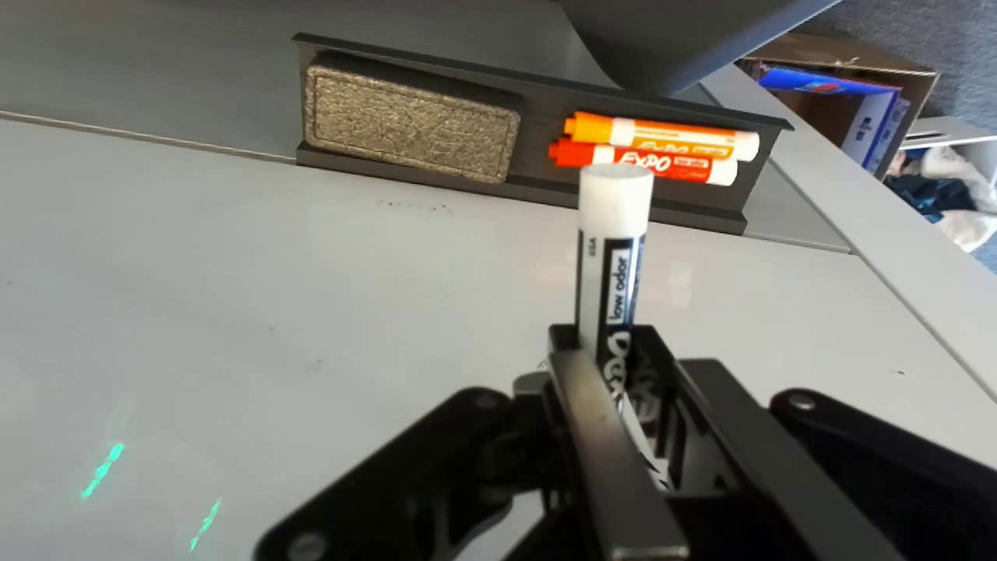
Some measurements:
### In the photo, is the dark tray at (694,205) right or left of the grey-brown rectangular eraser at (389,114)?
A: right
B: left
A

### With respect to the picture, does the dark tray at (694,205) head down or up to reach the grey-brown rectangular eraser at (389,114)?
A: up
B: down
A

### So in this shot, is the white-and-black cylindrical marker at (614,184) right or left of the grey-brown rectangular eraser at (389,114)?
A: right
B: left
A

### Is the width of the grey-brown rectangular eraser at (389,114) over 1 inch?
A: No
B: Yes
B

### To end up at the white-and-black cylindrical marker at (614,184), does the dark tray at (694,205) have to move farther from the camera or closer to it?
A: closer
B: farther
A

